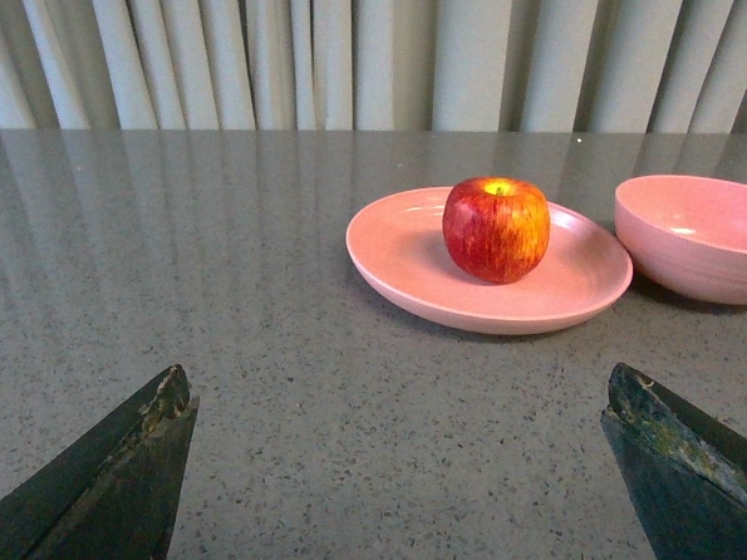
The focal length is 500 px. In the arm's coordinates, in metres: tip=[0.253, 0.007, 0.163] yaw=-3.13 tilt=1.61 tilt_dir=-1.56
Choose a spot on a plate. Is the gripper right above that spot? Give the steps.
Plate: at (408, 265)
Going straight down, the gripper lands: below the image
Error right in the image: about 0.041 m
Error up in the image: about 0.246 m
Image right, in the arm's axes = (cos(yaw), sin(yaw)) = (cos(-3.13), sin(-3.13)) = (-1.000, -0.012)
Image up, in the arm's axes = (-sin(yaw), cos(yaw)) = (0.012, -1.000)
Move = error right * image right + error up * image up = 0.041 * (-1.000, -0.012) + 0.246 * (0.012, -1.000) = (-0.038, -0.246) m
Target = tip + move = (0.253, 0.007) + (-0.038, -0.246) = (0.215, -0.239) m
Distance to move = sqrt((-0.038)^2 + (-0.246)^2) = 0.249 m
Lined up (within 0.02 m)? 0.249 >= 0.02, so no
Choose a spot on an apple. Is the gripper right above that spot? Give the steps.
Apple: at (495, 229)
Going straight down, the gripper lands: below the image
Error right in the image: about 0.086 m
Error up in the image: about 0.206 m
Image right, in the arm's axes = (cos(yaw), sin(yaw)) = (cos(-3.13), sin(-3.13)) = (-1.000, -0.012)
Image up, in the arm's axes = (-sin(yaw), cos(yaw)) = (0.012, -1.000)
Move = error right * image right + error up * image up = 0.086 * (-1.000, -0.012) + 0.206 * (0.012, -1.000) = (-0.084, -0.207) m
Target = tip + move = (0.253, 0.007) + (-0.084, -0.207) = (0.169, -0.200) m
Distance to move = sqrt((-0.084)^2 + (-0.207)^2) = 0.223 m
Lined up (within 0.02 m)? 0.223 >= 0.02, so no
